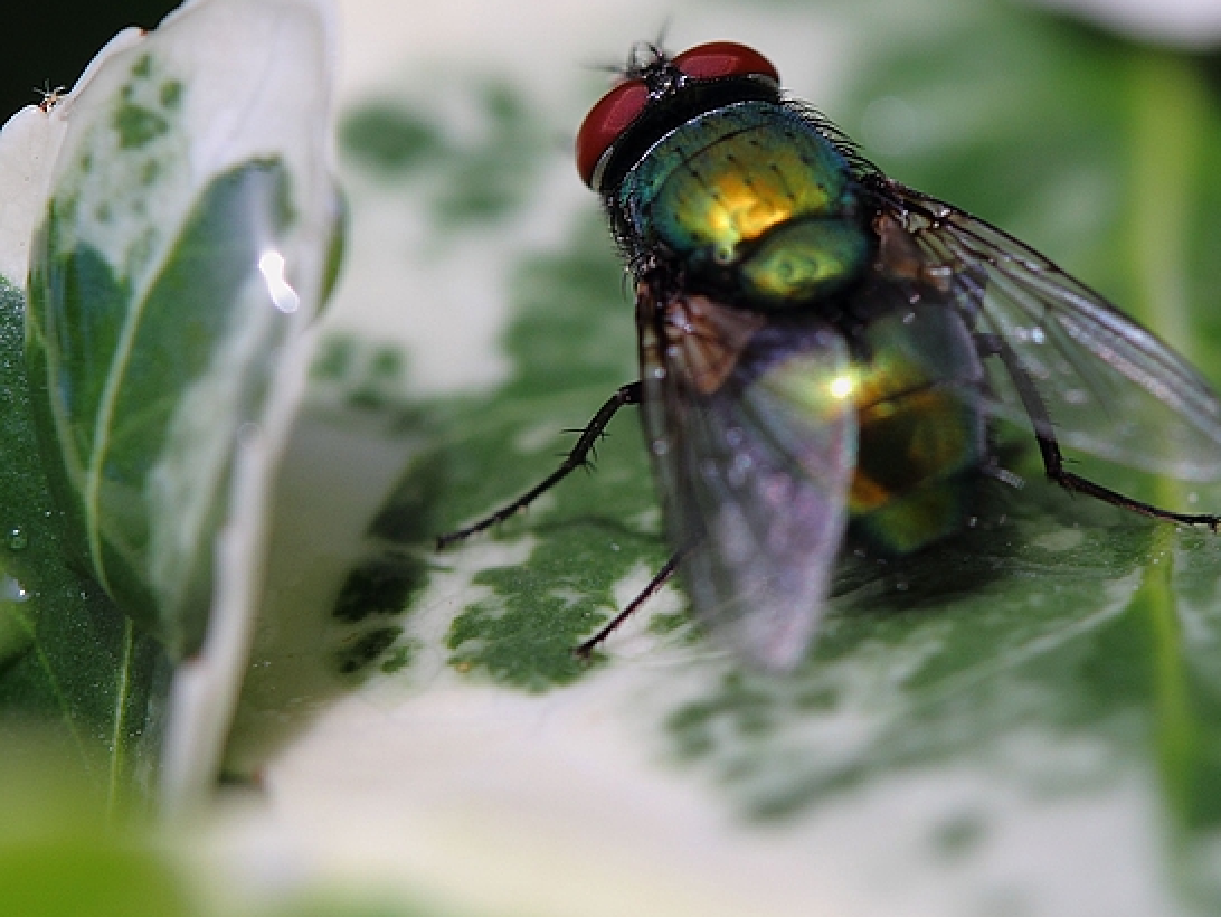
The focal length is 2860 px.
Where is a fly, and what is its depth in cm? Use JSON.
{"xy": [835, 350], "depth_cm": 4.0}
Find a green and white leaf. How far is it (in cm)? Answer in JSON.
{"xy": [184, 312], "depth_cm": 3.8}
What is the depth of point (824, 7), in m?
0.057
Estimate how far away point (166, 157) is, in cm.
3.9
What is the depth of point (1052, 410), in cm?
4.2
